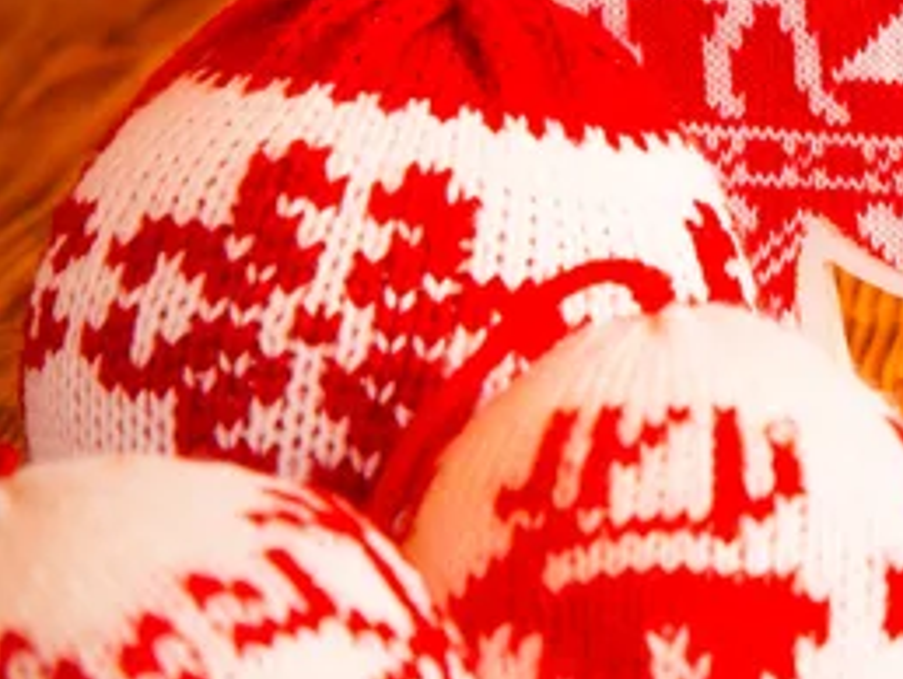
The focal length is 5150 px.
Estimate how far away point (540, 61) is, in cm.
65.7
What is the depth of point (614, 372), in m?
0.611
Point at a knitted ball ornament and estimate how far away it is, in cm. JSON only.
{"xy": [355, 218], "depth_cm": 63.5}
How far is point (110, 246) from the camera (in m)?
0.641
